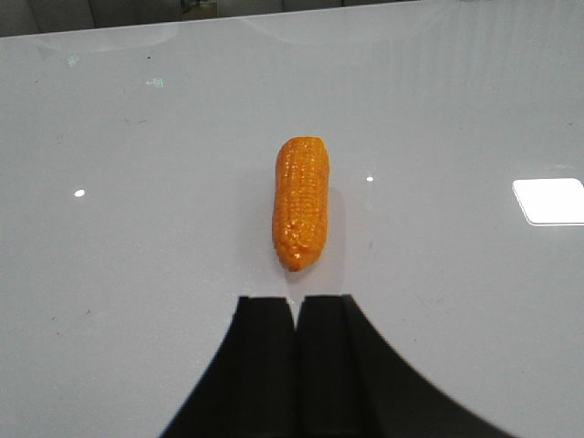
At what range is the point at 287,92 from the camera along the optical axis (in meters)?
0.54

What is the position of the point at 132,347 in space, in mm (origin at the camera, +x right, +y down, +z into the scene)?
(-97, 86, 280)

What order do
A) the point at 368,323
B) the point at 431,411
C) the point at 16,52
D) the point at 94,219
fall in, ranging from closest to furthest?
1. the point at 431,411
2. the point at 368,323
3. the point at 94,219
4. the point at 16,52

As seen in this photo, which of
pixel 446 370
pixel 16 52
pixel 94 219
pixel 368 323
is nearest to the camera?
pixel 368 323

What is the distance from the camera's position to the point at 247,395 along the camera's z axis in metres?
0.08

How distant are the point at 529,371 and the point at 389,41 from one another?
51.3 centimetres

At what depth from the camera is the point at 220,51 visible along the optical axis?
0.68 m

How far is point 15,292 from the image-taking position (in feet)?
1.07

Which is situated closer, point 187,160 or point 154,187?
point 154,187

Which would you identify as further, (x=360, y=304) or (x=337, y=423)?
(x=360, y=304)

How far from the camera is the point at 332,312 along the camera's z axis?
0.346ft

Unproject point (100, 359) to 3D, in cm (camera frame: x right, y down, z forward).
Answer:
(-11.4, 9.2, 27.5)

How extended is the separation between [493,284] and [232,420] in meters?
0.26

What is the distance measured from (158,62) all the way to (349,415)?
672 millimetres

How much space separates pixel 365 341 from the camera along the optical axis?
0.09 meters

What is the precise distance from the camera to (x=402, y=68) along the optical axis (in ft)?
1.84

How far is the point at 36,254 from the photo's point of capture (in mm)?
356

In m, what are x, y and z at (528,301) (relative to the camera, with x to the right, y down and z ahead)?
(0.146, 0.057, 0.276)

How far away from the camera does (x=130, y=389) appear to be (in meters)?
0.26

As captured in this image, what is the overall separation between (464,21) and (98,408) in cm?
67.7

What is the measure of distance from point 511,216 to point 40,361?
33.4cm

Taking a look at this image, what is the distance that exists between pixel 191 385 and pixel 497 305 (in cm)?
18.8

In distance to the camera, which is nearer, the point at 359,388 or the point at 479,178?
the point at 359,388
